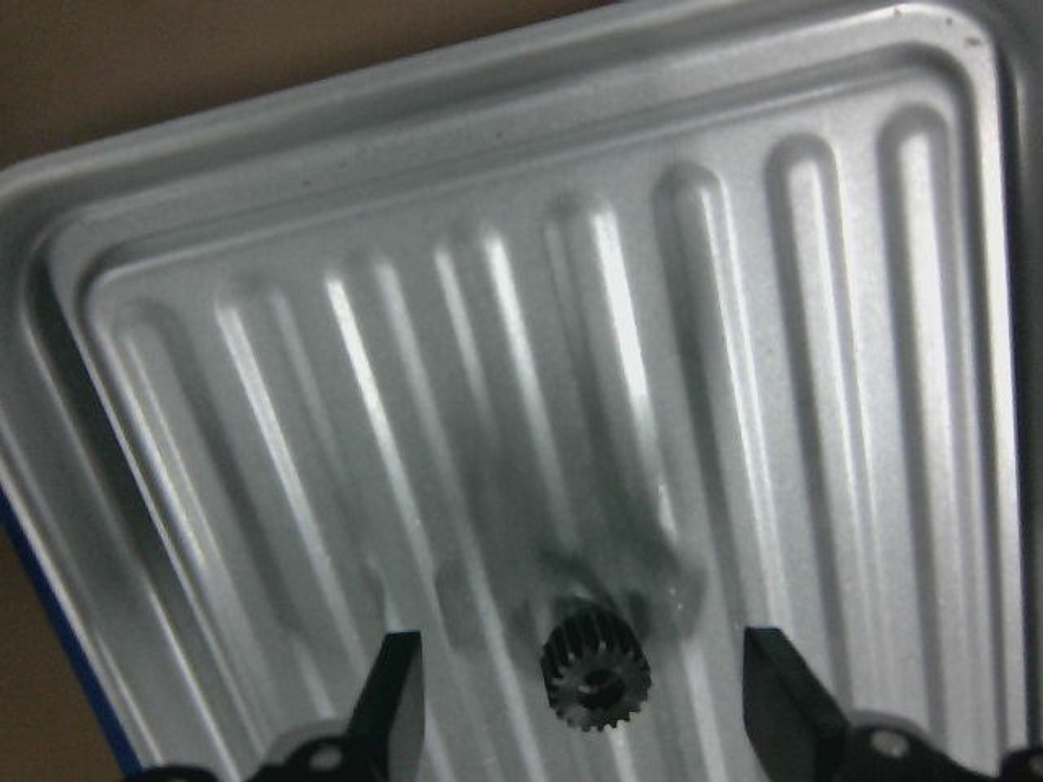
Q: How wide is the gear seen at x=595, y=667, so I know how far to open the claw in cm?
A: 2.1 centimeters
